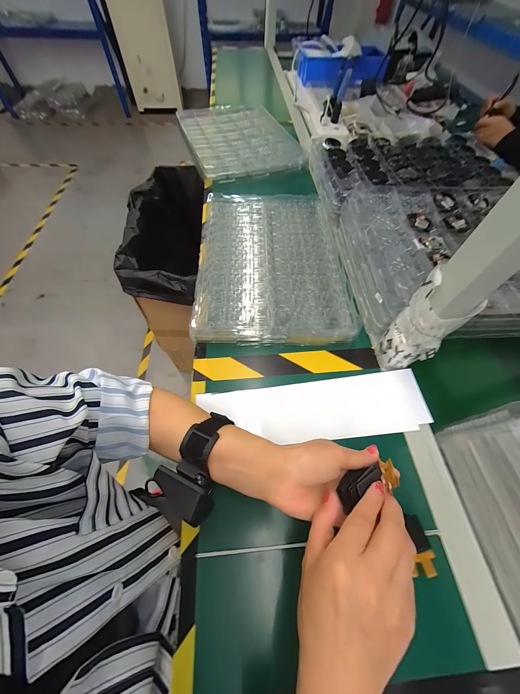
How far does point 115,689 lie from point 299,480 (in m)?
0.204

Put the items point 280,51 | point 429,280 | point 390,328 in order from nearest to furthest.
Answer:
point 429,280
point 390,328
point 280,51

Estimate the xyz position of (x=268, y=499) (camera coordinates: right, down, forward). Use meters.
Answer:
(0.008, 0.142, 0.229)

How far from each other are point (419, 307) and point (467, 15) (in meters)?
2.649

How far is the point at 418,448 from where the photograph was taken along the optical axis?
0.342 meters

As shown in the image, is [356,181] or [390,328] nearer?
[390,328]

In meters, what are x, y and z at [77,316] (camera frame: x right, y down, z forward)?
(-0.996, -0.167, 1.345)

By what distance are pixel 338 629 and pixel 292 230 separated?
554 millimetres

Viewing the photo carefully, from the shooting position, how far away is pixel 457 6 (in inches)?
59.64

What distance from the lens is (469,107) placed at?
1005 millimetres

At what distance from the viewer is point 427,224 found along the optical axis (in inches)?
18.26

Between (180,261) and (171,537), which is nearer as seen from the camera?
(171,537)

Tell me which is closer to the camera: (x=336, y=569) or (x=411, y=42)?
(x=336, y=569)

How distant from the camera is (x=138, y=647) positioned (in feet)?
0.699

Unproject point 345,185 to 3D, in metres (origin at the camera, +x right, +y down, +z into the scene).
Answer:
(0.203, -0.381, 0.580)

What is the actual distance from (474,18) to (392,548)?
9.408 feet

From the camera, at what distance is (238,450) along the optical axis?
0.802 ft

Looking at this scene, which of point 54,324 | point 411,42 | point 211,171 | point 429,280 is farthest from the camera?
point 54,324

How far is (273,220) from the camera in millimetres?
535

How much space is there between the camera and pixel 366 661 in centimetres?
15.7

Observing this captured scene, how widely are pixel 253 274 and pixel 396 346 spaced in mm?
261

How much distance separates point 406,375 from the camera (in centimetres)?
38.5

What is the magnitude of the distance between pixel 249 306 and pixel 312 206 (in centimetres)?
32.1
